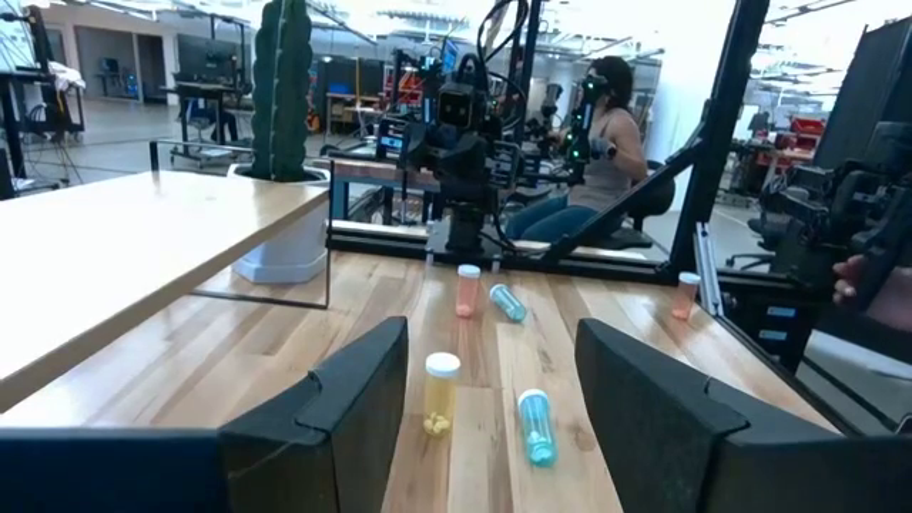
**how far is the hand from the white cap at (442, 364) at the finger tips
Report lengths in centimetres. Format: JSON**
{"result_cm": 25}

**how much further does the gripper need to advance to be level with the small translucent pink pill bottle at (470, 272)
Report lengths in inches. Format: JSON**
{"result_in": 17}

